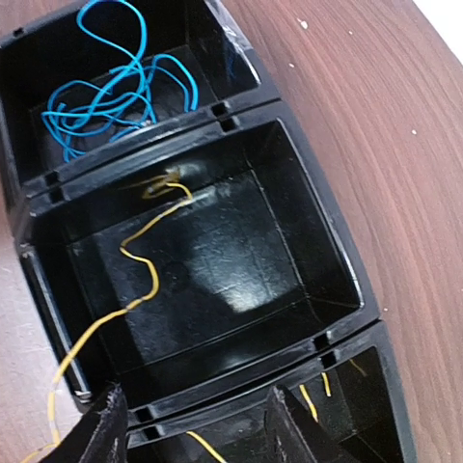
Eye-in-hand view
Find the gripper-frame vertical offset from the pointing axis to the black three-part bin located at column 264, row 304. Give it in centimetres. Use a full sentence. The TCP, moving up or down in the end effector's frame to center on the black three-part bin located at column 264, row 304, needs to go 4.6 centimeters down.
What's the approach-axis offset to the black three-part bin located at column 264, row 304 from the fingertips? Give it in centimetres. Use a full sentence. The axial distance from the jaws to the black three-part bin located at column 264, row 304 is 11.5 centimeters.
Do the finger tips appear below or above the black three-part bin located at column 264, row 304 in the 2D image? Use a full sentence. The finger tips appear below the black three-part bin located at column 264, row 304 in the 2D image.
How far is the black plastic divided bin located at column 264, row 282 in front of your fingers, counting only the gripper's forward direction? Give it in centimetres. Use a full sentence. The along-axis distance from the fingertips to the black plastic divided bin located at column 264, row 282 works out to 12.3 centimeters.
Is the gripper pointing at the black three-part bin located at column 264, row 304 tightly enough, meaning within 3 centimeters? no
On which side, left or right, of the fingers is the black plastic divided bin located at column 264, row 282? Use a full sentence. To bring the tool in line with the black plastic divided bin located at column 264, row 282, nudge it right.
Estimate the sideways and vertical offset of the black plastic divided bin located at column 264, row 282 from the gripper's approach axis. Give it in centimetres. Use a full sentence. The sideways and vertical offset from the gripper's axis to the black plastic divided bin located at column 264, row 282 is 4.8 centimeters right and 3.3 centimeters down.
